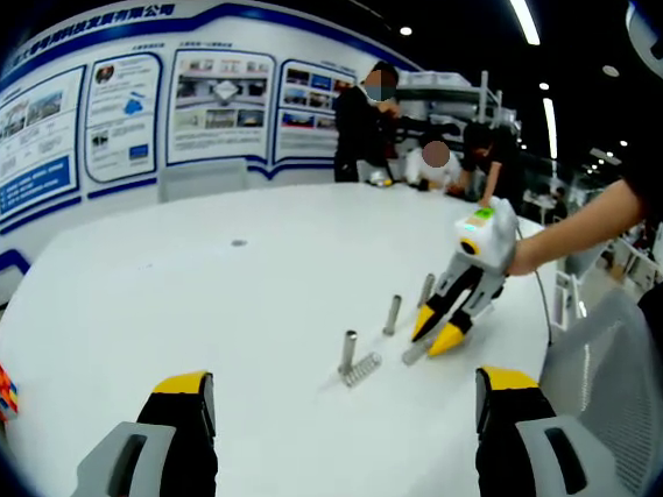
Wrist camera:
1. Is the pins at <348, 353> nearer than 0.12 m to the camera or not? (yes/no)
no
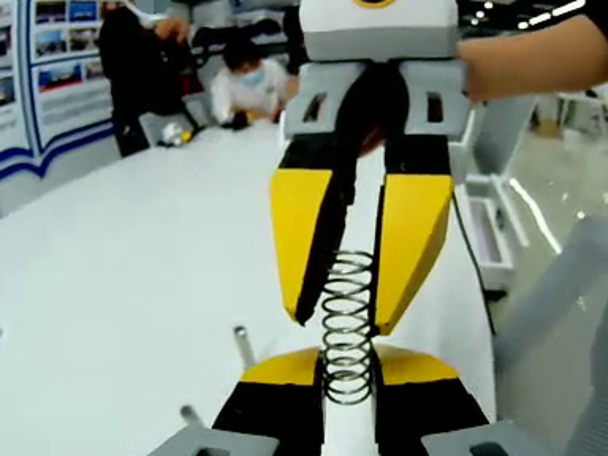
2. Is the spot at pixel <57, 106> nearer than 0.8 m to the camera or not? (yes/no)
no
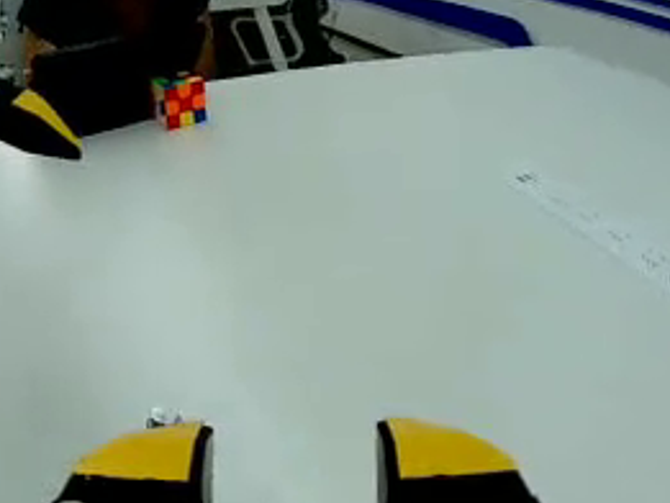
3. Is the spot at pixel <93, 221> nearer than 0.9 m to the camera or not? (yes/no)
yes
